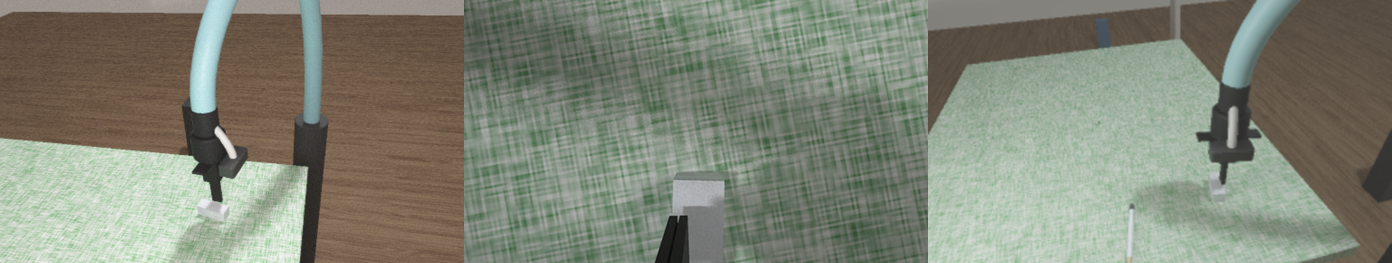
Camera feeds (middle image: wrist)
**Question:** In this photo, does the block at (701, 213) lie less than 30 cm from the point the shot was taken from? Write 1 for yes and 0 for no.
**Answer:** 1

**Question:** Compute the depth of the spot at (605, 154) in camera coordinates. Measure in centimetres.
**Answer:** 13 cm

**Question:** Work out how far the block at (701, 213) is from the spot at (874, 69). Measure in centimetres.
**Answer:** 13 cm

